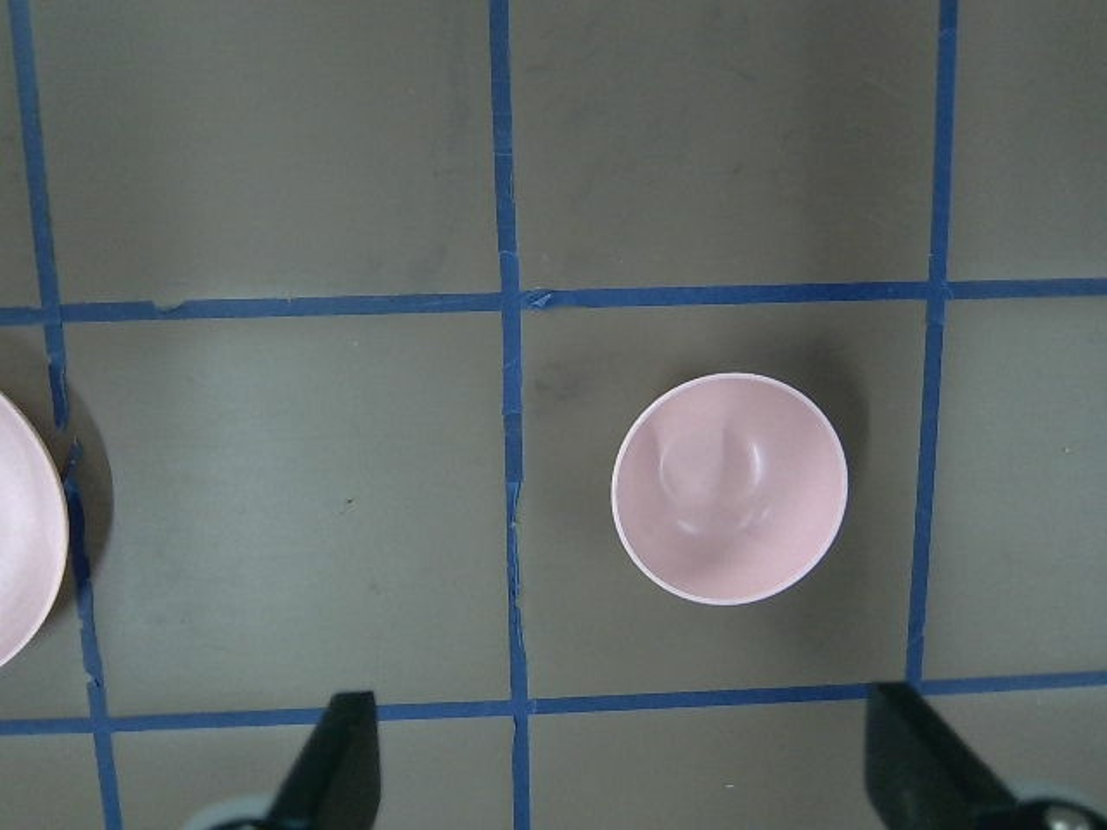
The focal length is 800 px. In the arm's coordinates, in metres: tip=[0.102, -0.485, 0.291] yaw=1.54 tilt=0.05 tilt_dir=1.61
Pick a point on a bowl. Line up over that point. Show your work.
Bowl: pixel (730, 488)
Where the gripper would land: (556, 468)
Offset right in the picture ~ 0.097 m
Offset up in the picture ~ -0.013 m
Picture right, in the arm's axes = (cos(yaw), sin(yaw)) = (cos(1.54), sin(1.54)) = (0.031, 1.000)
Picture up, in the arm's axes = (-sin(yaw), cos(yaw)) = (-1.000, 0.031)
Move = offset right * picture right + offset up * picture up = 0.097 * (0.031, 1.000) + (-0.013) * (-1.000, 0.031) = (0.016, 0.097) m
Target = tip + move = (0.102, -0.485) + (0.016, 0.097) = (0.118, -0.388) m
Length of the move = sqrt(0.016**2 + 0.097**2) = 0.098 m
Lined up to begin with (within 0.02 m)? 0.098 >= 0.02, so no
